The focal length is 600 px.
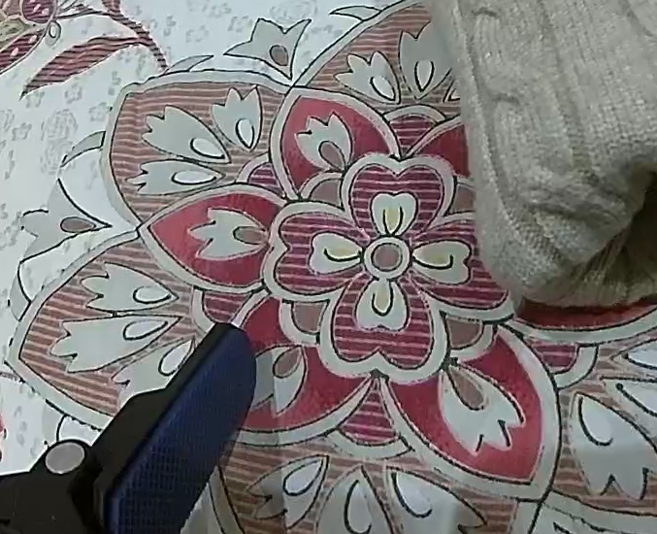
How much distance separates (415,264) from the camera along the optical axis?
4.80 inches

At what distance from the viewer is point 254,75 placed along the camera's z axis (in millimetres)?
159

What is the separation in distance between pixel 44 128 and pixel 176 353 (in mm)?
93

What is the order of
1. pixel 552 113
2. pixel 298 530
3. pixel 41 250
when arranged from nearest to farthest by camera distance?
pixel 552 113, pixel 298 530, pixel 41 250

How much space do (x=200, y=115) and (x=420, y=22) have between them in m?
0.065

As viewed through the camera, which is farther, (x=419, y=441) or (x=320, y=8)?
(x=320, y=8)

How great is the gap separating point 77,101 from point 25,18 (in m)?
0.073

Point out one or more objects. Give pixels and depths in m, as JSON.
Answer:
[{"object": "floral bed sheet", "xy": [22, 108], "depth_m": 0.180}]

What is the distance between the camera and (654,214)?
0.098 meters

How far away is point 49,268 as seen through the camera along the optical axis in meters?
0.149

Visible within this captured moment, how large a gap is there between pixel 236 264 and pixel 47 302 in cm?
5.5

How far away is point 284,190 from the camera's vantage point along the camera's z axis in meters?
0.140

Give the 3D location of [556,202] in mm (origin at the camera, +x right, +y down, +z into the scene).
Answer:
(31, -9, 78)

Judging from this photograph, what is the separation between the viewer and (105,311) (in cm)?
13.9

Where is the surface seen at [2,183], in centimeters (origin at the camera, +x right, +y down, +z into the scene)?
(-10.4, -2.0, 16.7)

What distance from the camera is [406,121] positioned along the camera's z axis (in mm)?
139

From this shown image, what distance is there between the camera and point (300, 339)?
0.123m

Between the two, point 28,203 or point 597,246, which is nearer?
point 597,246
